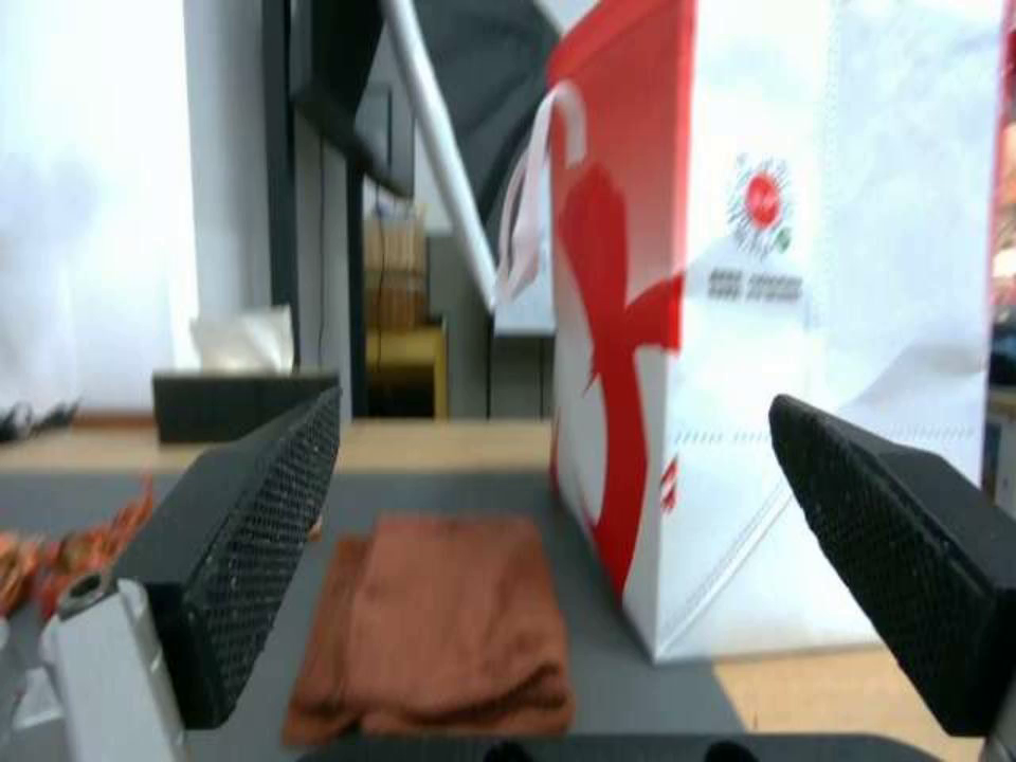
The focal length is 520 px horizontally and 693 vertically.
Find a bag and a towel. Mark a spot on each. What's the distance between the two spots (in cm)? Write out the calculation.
Bag: at (783, 316), depth ≈ 30.4 cm
Towel: at (443, 623), depth ≈ 30.5 cm
Gap in the image plane ≈ 24.4 cm
Depth gap = 30.5 - 30.4 = 0.1 cm
Total distance = √(gap in the image plane² + depth gap²) = √(24.4² + 0.1²) = 24.4 cm
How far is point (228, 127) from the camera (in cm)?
95.8
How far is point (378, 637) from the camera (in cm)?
29.4
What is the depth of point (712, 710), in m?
0.296
